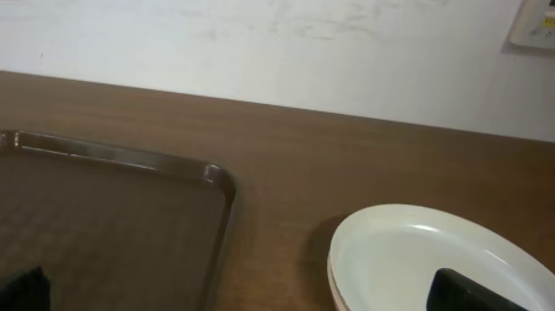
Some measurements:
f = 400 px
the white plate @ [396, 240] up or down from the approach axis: down
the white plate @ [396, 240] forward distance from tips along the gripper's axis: 220 mm
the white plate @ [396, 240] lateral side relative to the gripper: right
